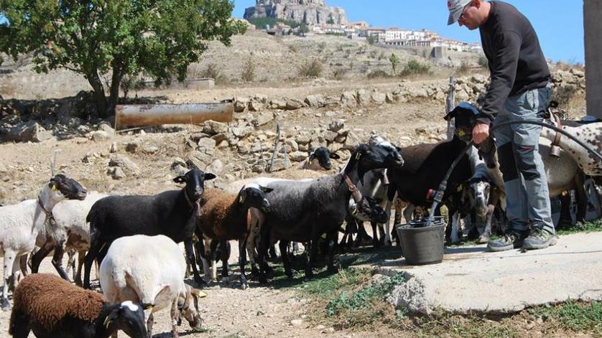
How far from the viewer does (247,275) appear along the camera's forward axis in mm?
11502

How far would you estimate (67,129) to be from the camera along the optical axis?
2943 cm

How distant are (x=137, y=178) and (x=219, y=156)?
2.87m

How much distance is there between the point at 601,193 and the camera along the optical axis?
984 centimetres

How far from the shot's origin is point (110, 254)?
7.49m

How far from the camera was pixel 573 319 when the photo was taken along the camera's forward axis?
628 centimetres

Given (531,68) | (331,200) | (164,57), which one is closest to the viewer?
(531,68)

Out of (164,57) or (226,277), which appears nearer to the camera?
(226,277)

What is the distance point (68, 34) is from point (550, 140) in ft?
70.4

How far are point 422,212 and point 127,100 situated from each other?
2208 cm

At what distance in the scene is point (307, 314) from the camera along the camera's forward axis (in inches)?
325

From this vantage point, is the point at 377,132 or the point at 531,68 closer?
the point at 531,68

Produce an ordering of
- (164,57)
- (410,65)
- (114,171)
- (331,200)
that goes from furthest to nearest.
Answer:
(410,65) → (164,57) → (114,171) → (331,200)

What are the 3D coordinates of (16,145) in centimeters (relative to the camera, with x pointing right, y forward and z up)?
(-1031, 2734, 86)

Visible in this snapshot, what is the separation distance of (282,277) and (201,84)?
27.9 m

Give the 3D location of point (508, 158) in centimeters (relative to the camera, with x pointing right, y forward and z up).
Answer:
(224, 814, 12)

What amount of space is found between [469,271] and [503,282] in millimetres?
532

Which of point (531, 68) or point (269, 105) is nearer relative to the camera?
point (531, 68)

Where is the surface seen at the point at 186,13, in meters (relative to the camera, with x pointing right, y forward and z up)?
(-4.35, 28.62, 5.90)

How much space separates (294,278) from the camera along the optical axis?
34.9 feet

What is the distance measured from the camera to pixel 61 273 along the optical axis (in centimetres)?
1143

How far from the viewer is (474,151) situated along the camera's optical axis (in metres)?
11.0

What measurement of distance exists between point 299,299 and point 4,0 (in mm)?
21584
